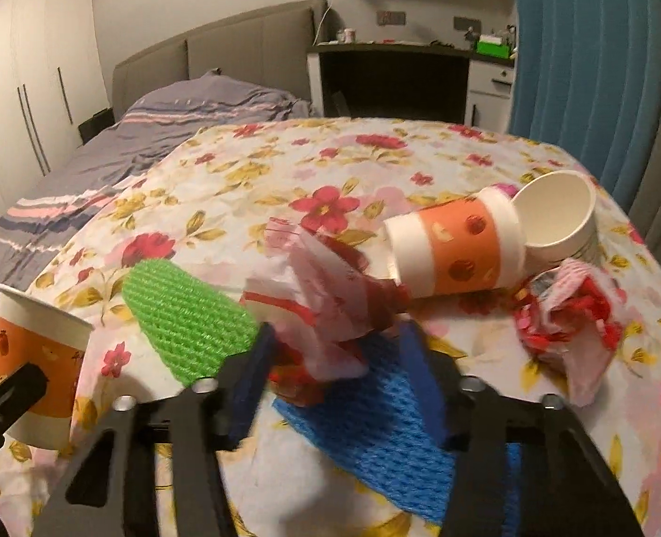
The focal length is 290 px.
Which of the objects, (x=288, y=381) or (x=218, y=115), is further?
(x=218, y=115)

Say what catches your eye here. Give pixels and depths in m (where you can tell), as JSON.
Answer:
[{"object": "plain white paper cup", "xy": [561, 219], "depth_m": 0.136}, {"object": "crumpled pink-and-red plastic wrapper", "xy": [320, 290], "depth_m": 0.108}, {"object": "flat blue foam net sleeve", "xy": [386, 427]}, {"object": "green foam net sleeve", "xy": [188, 318]}]

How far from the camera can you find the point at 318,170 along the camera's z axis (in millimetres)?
350

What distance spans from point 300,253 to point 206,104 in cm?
154.9

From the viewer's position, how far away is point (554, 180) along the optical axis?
0.499 feet

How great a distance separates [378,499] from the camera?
105mm

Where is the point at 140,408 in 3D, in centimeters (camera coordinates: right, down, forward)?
(-5.6, 4.2, 6.5)

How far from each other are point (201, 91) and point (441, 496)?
1.753 meters

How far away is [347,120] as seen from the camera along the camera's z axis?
1.672 feet

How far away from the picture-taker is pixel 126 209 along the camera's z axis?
339 mm

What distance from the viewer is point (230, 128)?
22.10 inches

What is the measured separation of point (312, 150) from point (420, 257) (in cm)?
30.8

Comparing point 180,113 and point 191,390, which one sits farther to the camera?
point 180,113

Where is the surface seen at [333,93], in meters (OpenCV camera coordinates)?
(0.011, -0.903, 1.316)

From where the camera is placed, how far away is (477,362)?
0.153 metres

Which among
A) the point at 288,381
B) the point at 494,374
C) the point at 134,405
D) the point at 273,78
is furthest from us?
the point at 273,78

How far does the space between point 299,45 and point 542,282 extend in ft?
5.363

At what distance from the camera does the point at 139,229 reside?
0.961 feet
